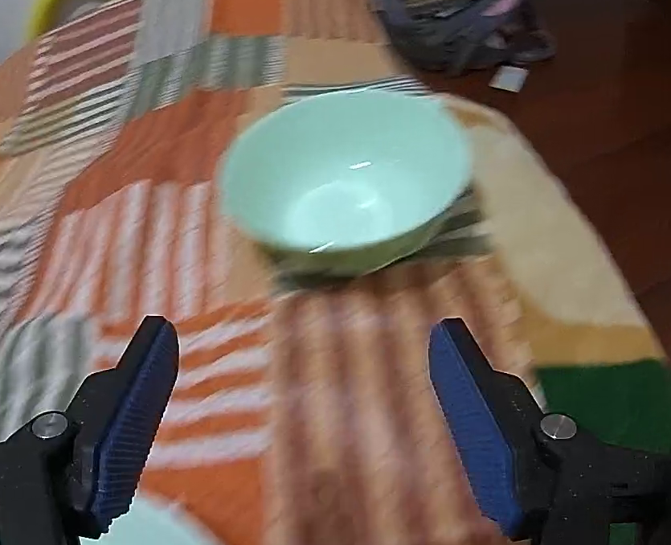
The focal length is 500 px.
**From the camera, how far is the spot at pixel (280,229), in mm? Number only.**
313

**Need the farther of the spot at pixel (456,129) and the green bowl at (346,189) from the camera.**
green bowl at (346,189)

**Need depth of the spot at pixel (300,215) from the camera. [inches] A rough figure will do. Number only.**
13

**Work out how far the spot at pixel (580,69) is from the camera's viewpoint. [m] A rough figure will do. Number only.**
1.31

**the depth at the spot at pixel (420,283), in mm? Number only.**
270

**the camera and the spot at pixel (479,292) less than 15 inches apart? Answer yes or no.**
Yes.

